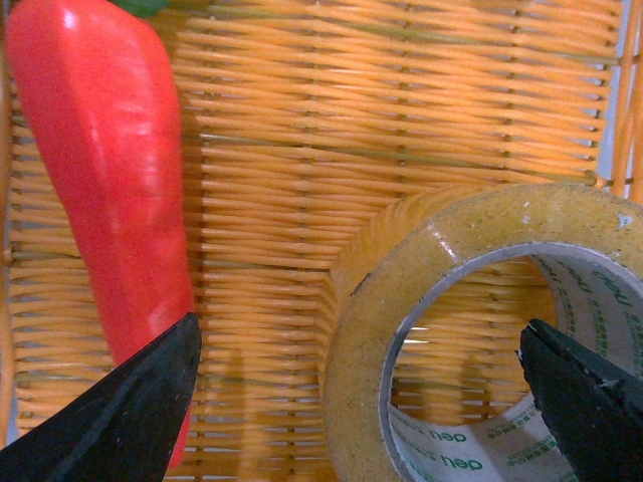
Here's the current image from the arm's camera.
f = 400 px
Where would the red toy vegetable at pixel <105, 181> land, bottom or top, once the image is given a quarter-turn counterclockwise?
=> bottom
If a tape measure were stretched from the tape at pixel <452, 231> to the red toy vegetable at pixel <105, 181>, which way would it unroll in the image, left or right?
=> left
